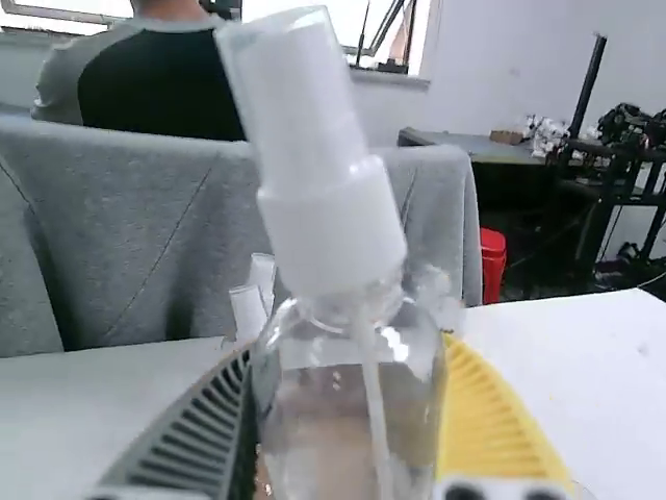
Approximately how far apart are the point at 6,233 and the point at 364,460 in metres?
0.354

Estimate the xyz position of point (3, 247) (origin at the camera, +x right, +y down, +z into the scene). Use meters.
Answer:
(-0.255, -0.003, 0.363)

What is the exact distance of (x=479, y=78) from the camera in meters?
2.202

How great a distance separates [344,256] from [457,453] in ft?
0.184

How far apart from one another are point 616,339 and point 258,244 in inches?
17.09

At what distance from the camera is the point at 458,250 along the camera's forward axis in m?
0.534

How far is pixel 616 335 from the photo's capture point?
1.838ft

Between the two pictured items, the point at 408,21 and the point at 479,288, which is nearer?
the point at 479,288

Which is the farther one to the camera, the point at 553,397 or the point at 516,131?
the point at 516,131

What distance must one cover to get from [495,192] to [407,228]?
1.559 meters

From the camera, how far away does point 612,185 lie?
173.1 centimetres

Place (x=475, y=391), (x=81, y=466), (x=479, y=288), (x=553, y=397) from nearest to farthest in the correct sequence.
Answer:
(x=475, y=391)
(x=81, y=466)
(x=553, y=397)
(x=479, y=288)

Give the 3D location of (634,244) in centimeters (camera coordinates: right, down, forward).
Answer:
(137.0, -3.0, 215.8)

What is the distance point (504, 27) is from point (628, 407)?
2.120 m

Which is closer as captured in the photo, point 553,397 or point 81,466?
point 81,466

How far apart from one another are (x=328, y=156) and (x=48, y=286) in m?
0.378

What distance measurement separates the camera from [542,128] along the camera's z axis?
6.441 feet

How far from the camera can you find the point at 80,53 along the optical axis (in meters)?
0.676

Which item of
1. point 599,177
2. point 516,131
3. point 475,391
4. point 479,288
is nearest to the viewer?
point 475,391

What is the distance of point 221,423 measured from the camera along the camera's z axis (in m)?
0.125

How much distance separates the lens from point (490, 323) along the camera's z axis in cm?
56.7

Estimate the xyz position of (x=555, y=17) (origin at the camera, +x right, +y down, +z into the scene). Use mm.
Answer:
(1020, -1081, 2183)

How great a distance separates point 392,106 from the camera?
2145 millimetres
